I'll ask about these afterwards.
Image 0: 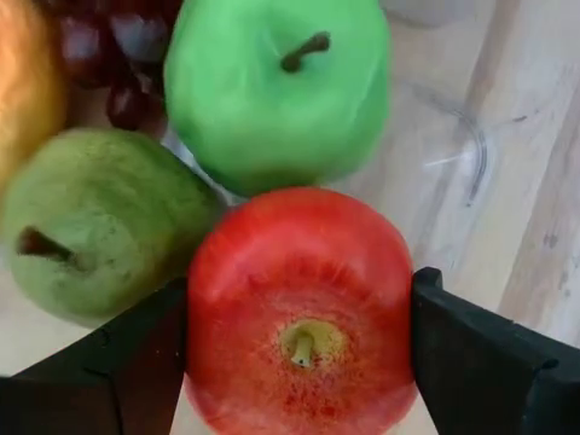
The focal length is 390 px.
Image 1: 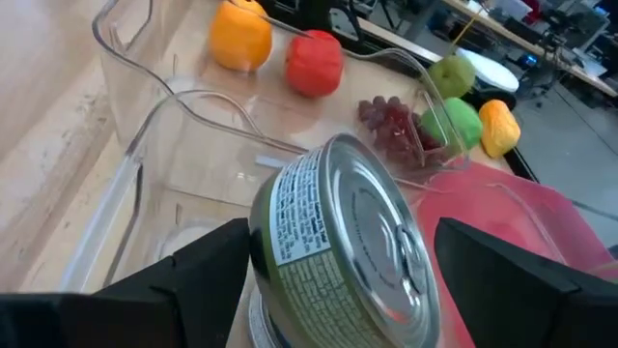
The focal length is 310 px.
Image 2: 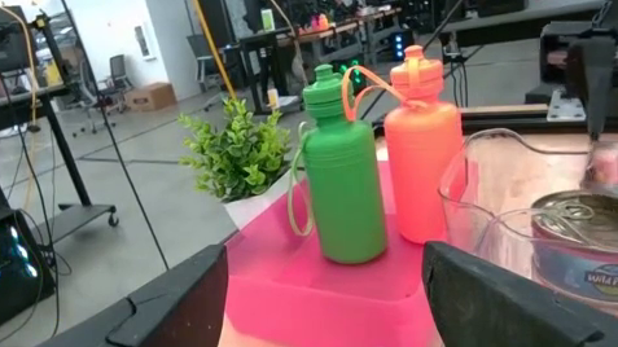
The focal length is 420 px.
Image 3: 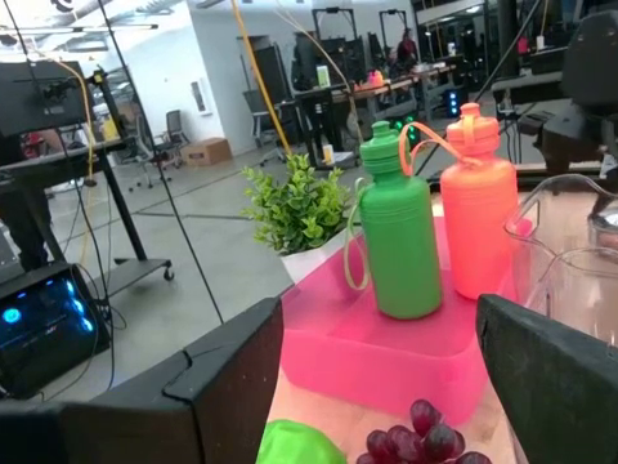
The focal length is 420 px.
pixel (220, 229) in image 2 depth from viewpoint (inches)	97.1
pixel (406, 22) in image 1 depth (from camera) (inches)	103.2
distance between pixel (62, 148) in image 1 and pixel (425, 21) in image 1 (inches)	98.1
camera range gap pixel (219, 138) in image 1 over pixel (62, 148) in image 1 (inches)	2.7
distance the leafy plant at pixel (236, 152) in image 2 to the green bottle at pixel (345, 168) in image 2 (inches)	4.9
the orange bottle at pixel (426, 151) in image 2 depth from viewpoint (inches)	15.7
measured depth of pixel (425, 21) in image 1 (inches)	87.9
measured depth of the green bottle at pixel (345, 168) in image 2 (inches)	15.4
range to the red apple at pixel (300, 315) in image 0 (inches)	3.6
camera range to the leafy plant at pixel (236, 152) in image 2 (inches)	17.4
